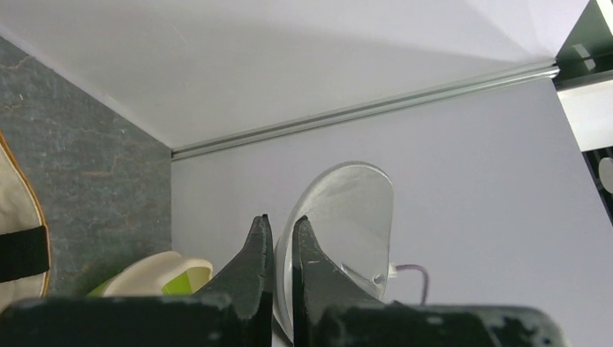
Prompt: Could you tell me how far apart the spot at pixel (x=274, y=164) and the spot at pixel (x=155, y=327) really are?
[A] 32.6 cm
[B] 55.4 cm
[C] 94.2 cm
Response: [C]

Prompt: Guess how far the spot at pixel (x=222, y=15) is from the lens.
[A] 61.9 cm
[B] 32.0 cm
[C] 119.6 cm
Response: [A]

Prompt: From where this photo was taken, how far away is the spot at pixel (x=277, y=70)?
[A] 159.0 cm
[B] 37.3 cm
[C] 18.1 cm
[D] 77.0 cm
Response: [D]

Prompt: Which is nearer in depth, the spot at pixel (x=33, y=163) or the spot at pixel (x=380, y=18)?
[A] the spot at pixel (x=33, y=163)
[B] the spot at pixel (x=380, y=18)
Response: [A]

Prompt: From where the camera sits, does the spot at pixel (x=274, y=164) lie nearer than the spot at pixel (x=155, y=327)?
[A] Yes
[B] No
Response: [B]

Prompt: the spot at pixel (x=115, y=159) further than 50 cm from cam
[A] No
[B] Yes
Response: [B]

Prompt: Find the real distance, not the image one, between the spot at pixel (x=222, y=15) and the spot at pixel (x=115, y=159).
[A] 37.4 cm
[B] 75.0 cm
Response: [A]

